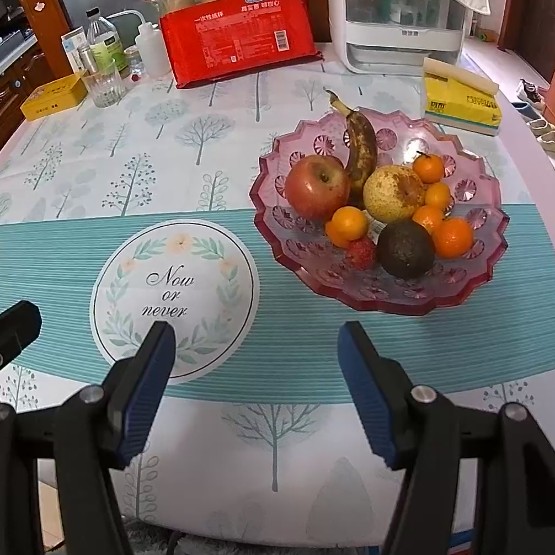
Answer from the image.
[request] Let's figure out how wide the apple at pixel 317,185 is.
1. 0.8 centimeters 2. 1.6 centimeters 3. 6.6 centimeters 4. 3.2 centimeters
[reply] 3. 6.6 centimeters
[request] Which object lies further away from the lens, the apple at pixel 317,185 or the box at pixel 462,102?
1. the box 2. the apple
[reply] 1. the box
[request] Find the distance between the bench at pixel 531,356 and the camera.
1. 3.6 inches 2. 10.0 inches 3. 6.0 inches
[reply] 2. 10.0 inches
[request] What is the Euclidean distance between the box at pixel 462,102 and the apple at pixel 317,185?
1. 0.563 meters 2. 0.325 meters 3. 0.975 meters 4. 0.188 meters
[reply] 2. 0.325 meters
